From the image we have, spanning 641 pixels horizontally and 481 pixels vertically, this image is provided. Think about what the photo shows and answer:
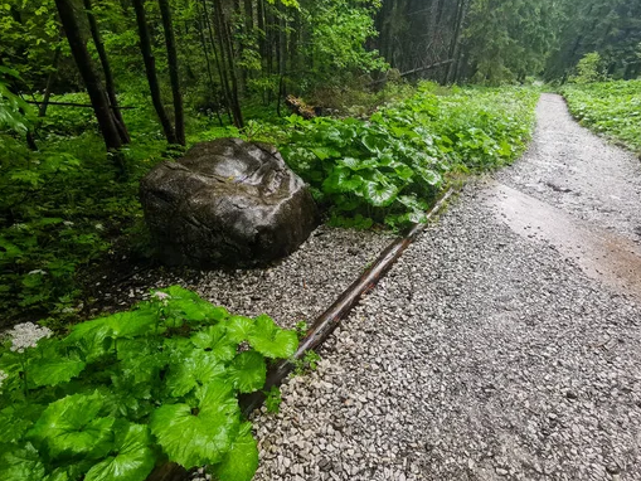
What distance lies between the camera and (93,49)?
19.1 feet

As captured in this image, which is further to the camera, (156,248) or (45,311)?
(156,248)

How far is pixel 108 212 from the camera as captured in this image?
4274 mm

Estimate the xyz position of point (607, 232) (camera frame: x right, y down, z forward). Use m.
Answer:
(4.13, -0.11, 4.61)

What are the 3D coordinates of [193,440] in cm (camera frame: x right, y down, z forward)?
(-56, 89, 142)

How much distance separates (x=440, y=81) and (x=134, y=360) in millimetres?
22804

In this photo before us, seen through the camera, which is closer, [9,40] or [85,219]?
[85,219]

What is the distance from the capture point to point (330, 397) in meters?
2.33

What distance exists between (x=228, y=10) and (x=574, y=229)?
9085 millimetres

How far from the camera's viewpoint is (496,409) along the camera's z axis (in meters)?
2.25

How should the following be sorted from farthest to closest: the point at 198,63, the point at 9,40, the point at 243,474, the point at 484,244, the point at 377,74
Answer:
the point at 377,74
the point at 198,63
the point at 9,40
the point at 484,244
the point at 243,474

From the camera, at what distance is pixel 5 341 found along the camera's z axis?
7.50ft

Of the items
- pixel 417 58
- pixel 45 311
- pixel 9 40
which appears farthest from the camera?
pixel 417 58

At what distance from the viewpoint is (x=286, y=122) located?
7.54 m

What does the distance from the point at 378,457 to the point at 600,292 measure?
3.09 m

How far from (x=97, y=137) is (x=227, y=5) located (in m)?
5.65

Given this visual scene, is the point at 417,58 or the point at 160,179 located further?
the point at 417,58

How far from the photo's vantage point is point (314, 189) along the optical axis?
4.79 meters

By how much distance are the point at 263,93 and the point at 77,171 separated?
24.1 feet

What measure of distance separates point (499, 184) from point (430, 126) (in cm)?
217

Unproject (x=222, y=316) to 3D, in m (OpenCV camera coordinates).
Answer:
(-0.66, 0.52, 2.19)

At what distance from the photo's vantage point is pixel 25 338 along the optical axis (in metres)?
2.59

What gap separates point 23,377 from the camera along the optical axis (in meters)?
1.67
